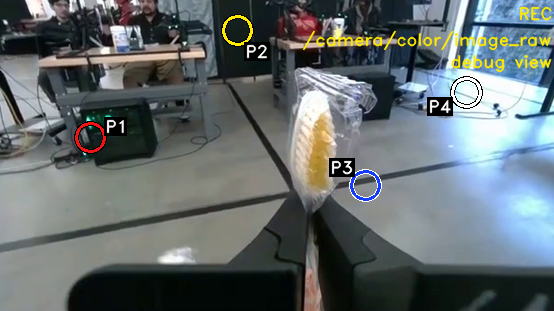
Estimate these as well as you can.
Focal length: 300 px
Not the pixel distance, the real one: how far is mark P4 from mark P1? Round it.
456cm

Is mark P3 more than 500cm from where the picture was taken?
no

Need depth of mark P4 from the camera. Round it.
408cm

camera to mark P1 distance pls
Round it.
241cm

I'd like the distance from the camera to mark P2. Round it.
456cm

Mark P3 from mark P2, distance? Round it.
348cm

